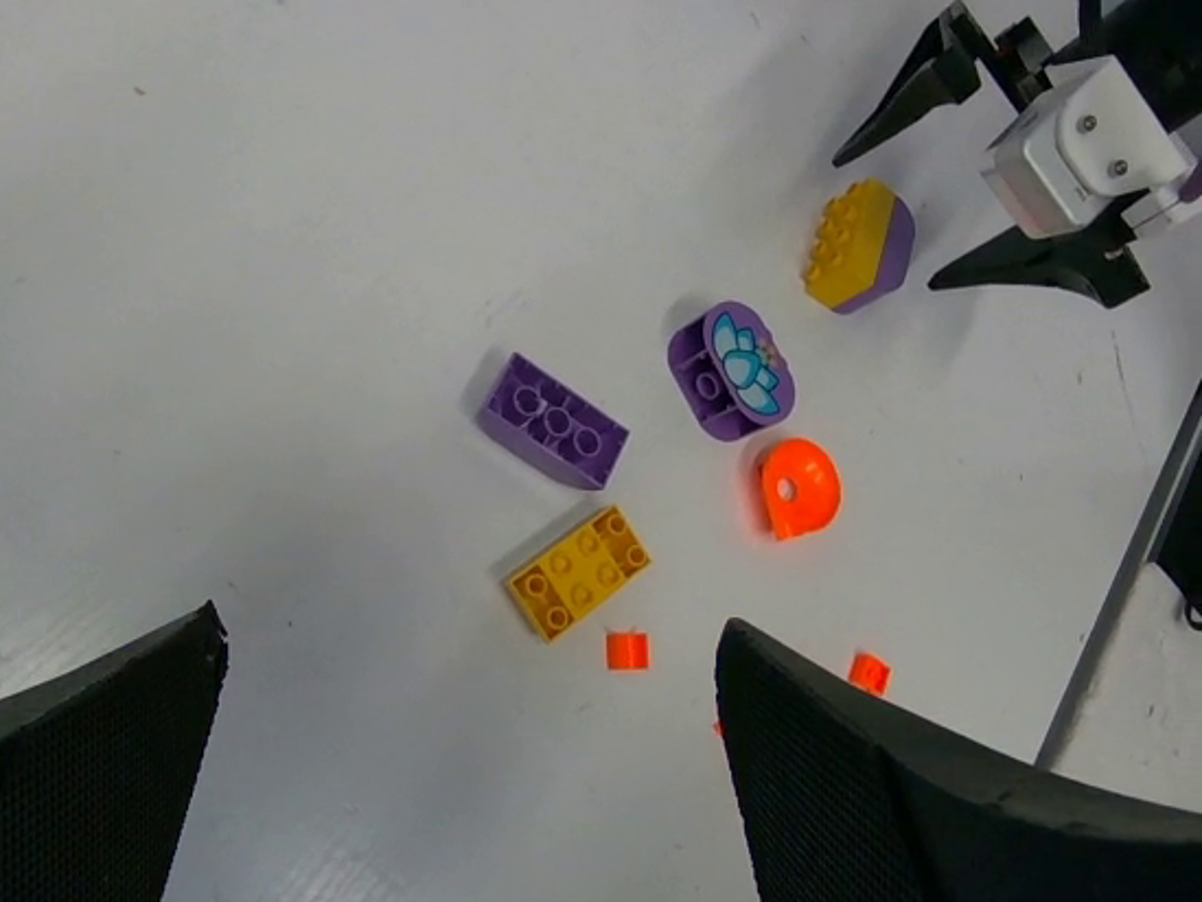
Turn this picture upside down. Is the flower at (732, 371) then on the left or right of the purple brick at (550, 419)?
A) right B) left
B)
If the screen darkens row by row starting at the bottom, which of the flower at (732, 371) or the yellow brick at (579, 572) goes dark first?
A) the flower B) the yellow brick
B)
Spin the picture half a turn in its own plane. Which side of the flower at (732, 371) is the purple brick at (550, 419) on then, left or right?
A) right B) left
A)
